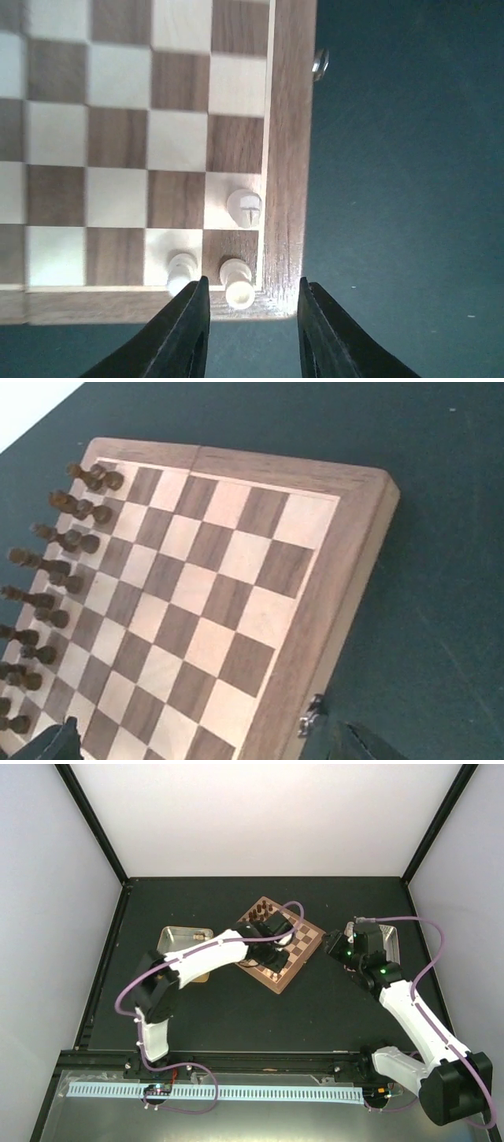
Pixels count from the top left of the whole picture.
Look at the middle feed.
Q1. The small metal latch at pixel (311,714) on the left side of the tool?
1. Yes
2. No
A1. 2

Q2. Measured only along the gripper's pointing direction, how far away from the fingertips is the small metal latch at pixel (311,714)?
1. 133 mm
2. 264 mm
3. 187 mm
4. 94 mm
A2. 1

